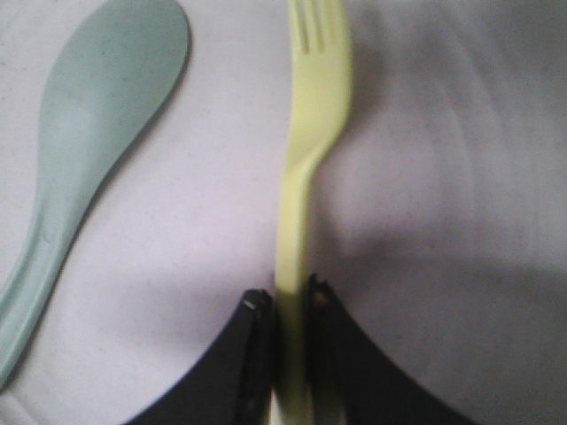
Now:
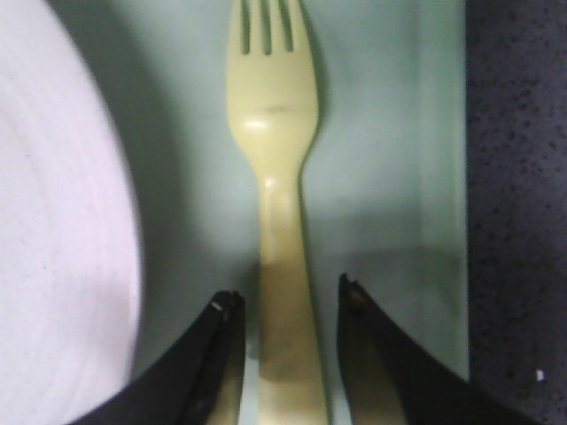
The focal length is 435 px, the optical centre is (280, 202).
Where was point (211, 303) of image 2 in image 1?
on the gripper
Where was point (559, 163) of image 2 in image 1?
out of view
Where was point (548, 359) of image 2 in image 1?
out of view
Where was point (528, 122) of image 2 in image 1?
out of view
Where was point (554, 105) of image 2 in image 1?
out of view
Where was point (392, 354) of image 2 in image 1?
on the gripper
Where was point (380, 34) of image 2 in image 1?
out of view
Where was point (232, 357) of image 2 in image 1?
on the gripper
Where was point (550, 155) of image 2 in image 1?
out of view
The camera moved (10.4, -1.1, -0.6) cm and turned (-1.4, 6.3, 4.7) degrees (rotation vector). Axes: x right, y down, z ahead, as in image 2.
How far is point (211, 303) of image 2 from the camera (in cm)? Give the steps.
Match in image 1: it moves with the camera, so can't triangulate
Depth by eye: about 10.4 cm
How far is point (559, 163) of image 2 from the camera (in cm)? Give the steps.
Match in image 1: out of view, so can't triangulate
Depth by eye: about 12.7 cm
